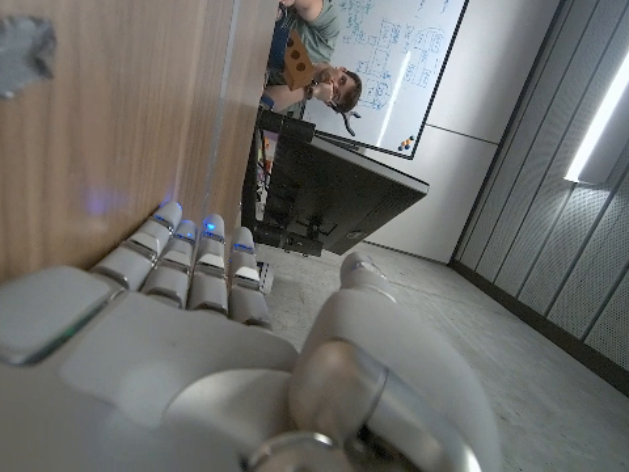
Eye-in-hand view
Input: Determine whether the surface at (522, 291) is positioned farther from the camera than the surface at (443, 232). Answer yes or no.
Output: no
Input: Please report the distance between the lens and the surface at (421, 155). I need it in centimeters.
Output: Somewhere near 225cm.
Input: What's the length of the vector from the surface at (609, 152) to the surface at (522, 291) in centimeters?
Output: Somewhere around 80cm.
